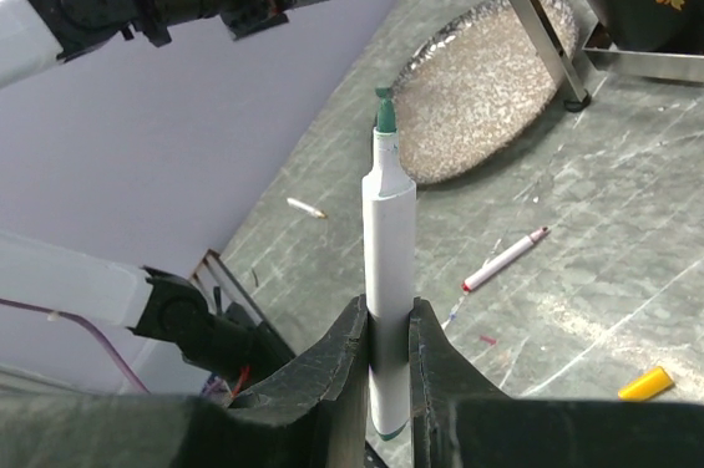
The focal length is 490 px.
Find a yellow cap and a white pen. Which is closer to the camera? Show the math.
Yellow cap: at (652, 382), depth ≈ 29.0 cm
White pen: at (505, 258), depth ≈ 41.2 cm
Compare the depths: 29.0 < 41.2
Closer: yellow cap
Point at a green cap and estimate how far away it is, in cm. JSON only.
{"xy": [386, 115], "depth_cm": 10.7}
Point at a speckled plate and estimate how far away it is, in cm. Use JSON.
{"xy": [475, 86], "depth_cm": 55.5}
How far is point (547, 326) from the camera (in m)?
0.362
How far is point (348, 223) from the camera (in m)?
0.605
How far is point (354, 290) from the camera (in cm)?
53.2
